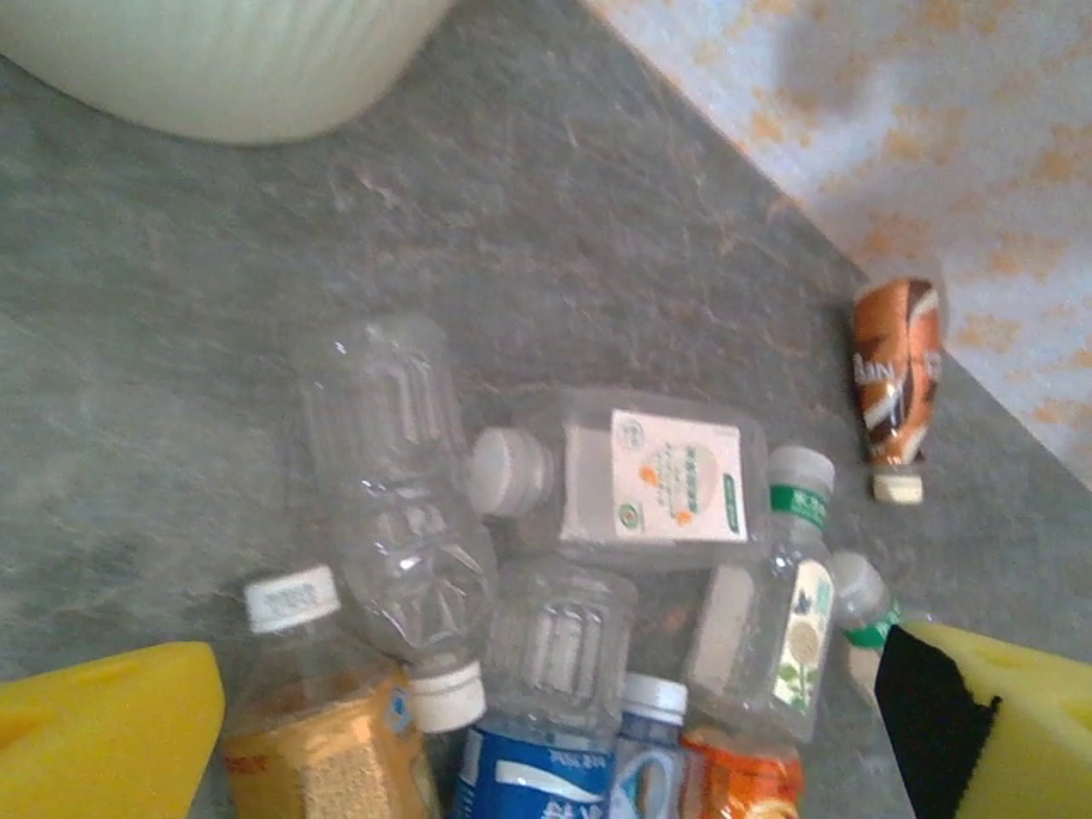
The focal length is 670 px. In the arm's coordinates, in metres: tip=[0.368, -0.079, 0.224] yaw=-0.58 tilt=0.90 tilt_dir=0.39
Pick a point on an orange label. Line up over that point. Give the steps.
Orange label: at (350, 760)
Spot straight below the gripper: (266, 616)
Gap right in the picture: about 0.024 m
Gap up in the picture: about -0.044 m
Picture right, in the arm's axes = (cos(yaw), sin(yaw)) = (cos(-0.58), sin(-0.58)) = (0.836, -0.548)
Picture up, in the arm's axes = (-sin(yaw), cos(yaw)) = (0.548, 0.836)
Move = gap right * picture right + gap up * picture up = 0.024 * (0.836, -0.548) + (-0.044) * (0.548, 0.836) = (-0.004, -0.050) m
New position = tip + move = (0.368, -0.079) + (-0.004, -0.050) = (0.364, -0.129) m
Length of the move = sqrt((-0.004)^2 + (-0.050)^2) = 0.050 m
Lined up before the move (within 0.02 m)? 0.050 >= 0.02, so no
